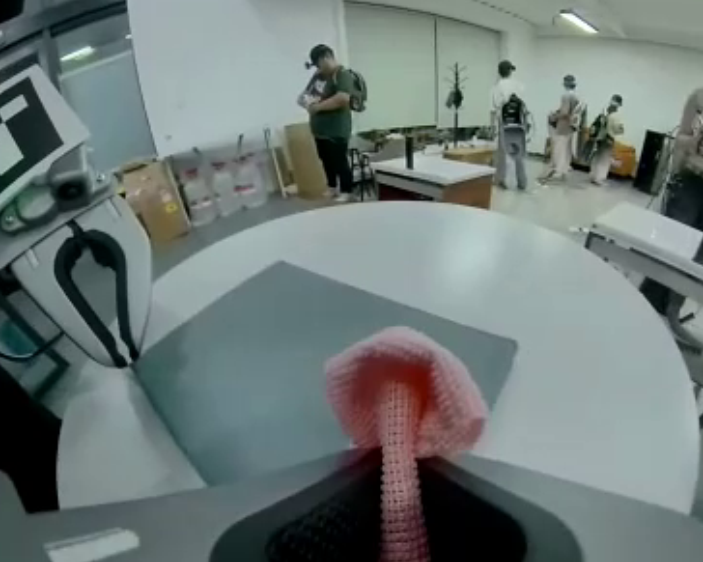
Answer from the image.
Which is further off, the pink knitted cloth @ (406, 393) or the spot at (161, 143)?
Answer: the spot at (161, 143)
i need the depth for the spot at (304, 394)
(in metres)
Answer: 0.147m
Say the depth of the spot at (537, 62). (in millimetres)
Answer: 4500mm
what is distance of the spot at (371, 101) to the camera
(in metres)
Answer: 3.984m
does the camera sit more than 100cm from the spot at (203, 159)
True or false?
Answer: true
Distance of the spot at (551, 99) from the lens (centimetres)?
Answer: 460.6cm
